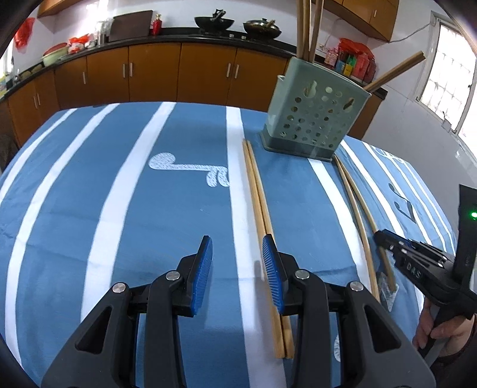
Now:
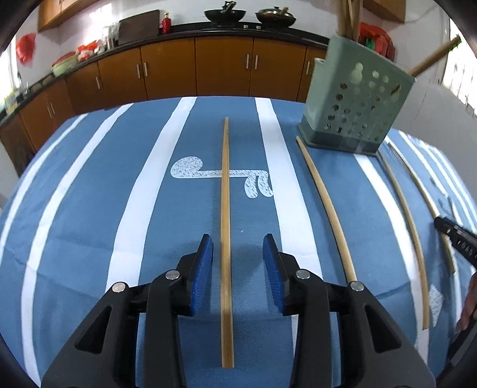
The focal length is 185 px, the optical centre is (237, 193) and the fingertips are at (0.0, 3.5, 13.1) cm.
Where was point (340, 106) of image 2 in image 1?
[295, 116]
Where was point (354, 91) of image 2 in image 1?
[308, 104]
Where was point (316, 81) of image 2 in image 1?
[276, 94]
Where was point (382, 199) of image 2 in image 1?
[331, 197]
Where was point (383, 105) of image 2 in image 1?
[336, 116]
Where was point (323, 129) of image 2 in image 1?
[280, 136]
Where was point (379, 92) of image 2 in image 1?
[333, 106]
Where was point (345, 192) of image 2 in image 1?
[294, 189]
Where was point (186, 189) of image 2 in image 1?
[160, 178]
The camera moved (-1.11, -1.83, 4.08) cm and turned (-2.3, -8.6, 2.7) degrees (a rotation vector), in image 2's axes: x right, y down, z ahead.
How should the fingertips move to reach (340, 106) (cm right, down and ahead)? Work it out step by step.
Match in image 1: (295, 116)
Lens distortion: too large to triangulate
Depth ≈ 17.2 cm
Right of the camera ≈ 11.9 cm
Down from the camera ≈ -10.2 cm
From the fingertips = (right, down, depth) − fingertips = (11.9, -10.2, 17.2) − (0.0, 3.5, 13.1) = (11.9, -13.7, 4.1) cm
Between the fingers? no
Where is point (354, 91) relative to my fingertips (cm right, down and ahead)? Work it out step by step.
Match in image 1: (308, 104)
Lens distortion: too large to triangulate
Depth ≈ 15.2 cm
Right of the camera ≈ 13.0 cm
Down from the camera ≈ -11.4 cm
From the fingertips = (right, down, depth) − fingertips = (13.0, -11.4, 15.2) − (0.0, 3.5, 13.1) = (13.0, -14.9, 2.1) cm
Between the fingers? no
